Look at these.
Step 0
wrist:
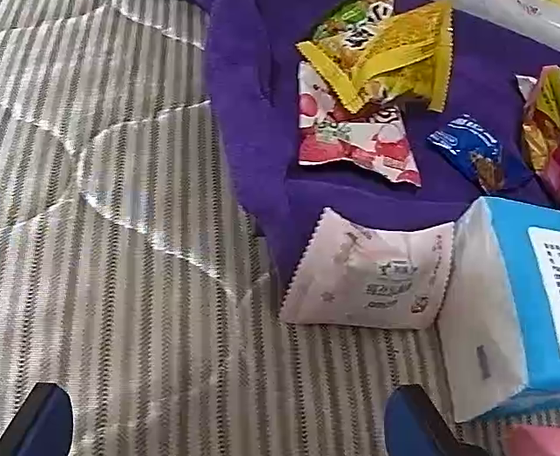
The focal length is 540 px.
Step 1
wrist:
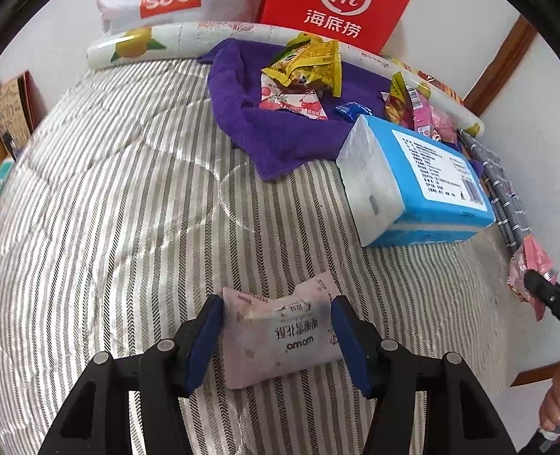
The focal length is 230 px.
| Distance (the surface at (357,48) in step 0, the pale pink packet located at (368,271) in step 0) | 12.5 cm. |
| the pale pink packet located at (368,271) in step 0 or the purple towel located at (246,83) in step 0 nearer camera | The pale pink packet. |
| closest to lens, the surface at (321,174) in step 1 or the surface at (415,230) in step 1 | The surface at (415,230) in step 1. |
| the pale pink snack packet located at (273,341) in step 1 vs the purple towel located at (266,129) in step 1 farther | The purple towel. |
